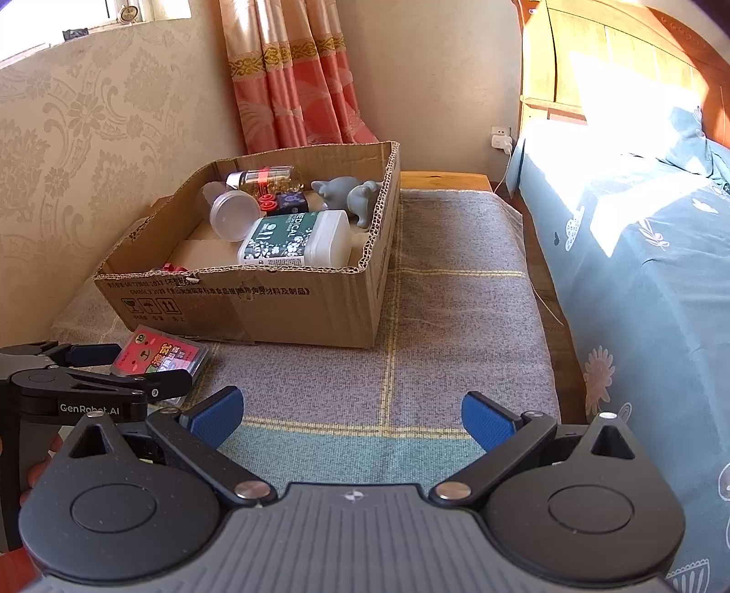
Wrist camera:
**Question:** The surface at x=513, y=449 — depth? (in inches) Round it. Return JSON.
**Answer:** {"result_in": 3}

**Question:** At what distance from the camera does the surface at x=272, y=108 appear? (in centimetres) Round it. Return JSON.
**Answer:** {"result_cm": 78}

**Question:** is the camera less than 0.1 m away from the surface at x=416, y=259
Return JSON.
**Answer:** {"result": false}

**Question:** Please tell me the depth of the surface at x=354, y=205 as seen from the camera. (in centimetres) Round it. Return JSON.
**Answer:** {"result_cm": 32}

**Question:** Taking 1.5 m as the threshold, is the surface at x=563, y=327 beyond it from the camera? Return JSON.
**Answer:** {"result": false}

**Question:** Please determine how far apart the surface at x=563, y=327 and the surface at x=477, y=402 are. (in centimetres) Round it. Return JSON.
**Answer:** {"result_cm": 92}

